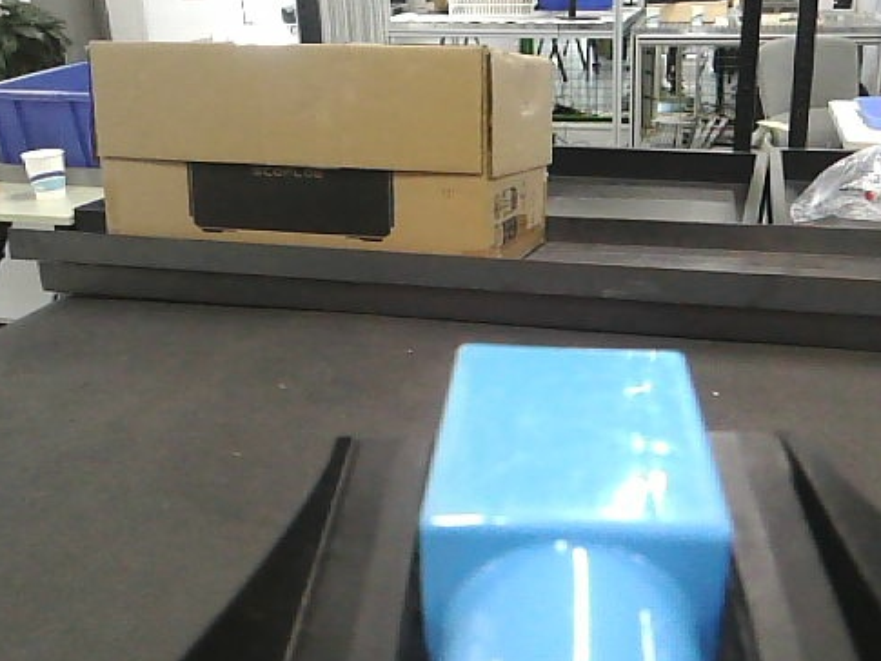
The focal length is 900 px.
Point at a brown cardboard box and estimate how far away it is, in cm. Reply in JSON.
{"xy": [444, 128], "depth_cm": 92.7}
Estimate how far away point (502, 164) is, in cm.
96.2
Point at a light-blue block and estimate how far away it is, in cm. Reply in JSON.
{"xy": [576, 532], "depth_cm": 8.3}
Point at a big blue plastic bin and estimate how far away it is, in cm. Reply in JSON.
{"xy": [40, 109], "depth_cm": 166.3}
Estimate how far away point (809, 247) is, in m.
1.117
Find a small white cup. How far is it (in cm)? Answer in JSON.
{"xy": [44, 164], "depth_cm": 158.6}
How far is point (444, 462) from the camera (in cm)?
9.2
